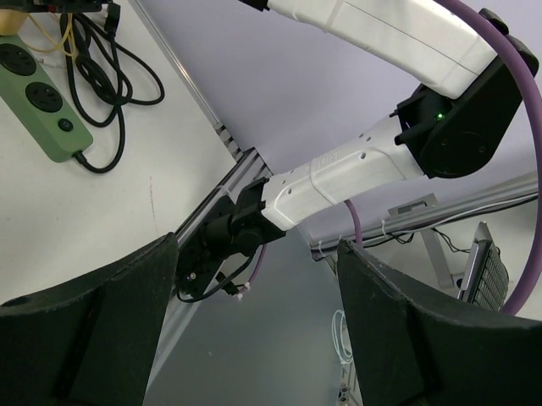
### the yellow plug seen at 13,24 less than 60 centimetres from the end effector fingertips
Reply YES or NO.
YES.

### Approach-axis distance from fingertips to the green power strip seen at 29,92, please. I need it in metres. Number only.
0.235

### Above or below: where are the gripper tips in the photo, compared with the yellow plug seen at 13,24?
Below.

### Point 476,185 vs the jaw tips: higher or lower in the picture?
Higher.

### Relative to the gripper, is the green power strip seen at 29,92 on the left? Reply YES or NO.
YES.

